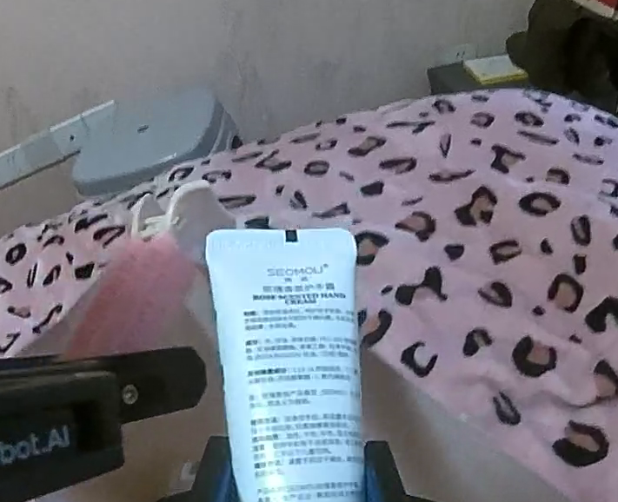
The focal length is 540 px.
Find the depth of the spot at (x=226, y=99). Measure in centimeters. 119.8 cm.
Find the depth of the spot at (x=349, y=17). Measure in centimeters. 112.5 cm.
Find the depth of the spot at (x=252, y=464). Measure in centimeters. 10.1 cm.
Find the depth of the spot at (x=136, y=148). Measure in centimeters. 88.6 cm.
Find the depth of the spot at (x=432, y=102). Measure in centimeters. 60.8 cm.
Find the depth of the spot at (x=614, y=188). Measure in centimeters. 42.6 cm.
